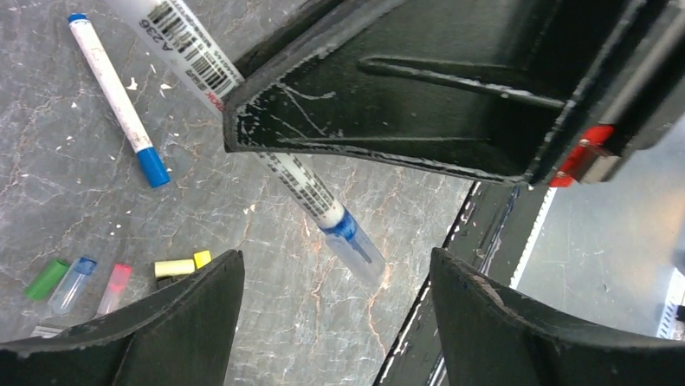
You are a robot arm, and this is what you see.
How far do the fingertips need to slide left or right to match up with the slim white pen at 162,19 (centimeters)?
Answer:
That's 3.3 centimeters left.
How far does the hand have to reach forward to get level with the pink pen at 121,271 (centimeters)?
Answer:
7.0 centimeters ahead.
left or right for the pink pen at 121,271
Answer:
Pretty sure it's left.
